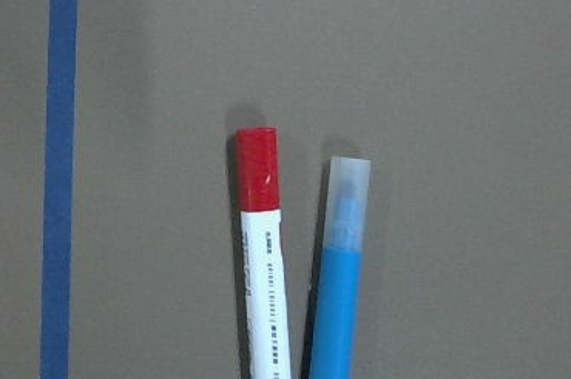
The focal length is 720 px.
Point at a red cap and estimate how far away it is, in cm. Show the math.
Location: (260, 140)
Opposite edges: (255, 129), (259, 210)
Size in the image = √((259 − 255)² + (210 − 129)²) = 81 px
Real size ≈ 3.0 cm
Distance = focal length × real size / size in the image = 720 × 3.0 / 81 = 26.7 cm
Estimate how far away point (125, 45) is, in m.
0.271
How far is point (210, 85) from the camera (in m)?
0.276
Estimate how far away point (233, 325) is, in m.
0.276
